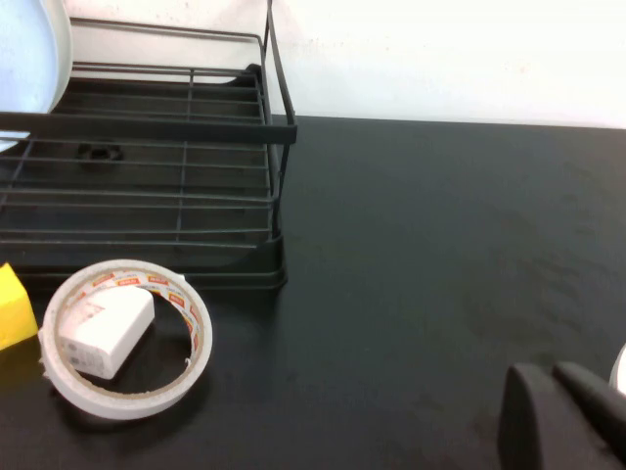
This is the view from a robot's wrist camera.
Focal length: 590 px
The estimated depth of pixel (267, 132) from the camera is 34.7 centimetres.
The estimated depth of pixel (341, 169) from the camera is 57.1 centimetres.
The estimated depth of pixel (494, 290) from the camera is 47.0 centimetres.
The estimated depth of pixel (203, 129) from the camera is 34.3 centimetres.
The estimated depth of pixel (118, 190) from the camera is 49.3 centimetres.
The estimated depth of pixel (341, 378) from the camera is 38.3 centimetres.
